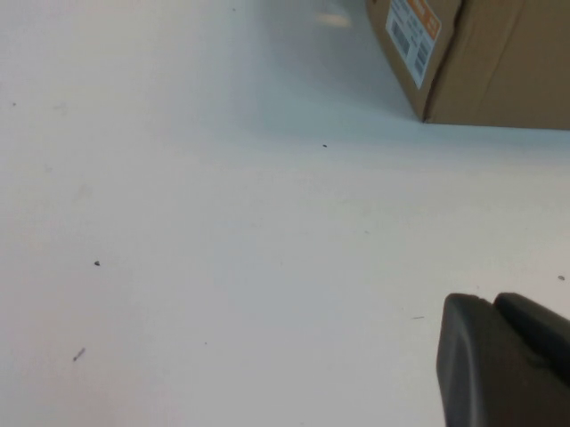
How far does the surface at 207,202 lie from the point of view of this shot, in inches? Around 12 inches.
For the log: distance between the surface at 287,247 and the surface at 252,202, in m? Around 0.04 meters, point to point.
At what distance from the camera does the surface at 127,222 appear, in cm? Around 29 centimeters.
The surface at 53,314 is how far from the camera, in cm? That's 24 centimeters.
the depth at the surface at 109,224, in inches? I'd estimate 11 inches.
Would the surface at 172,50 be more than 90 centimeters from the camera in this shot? no
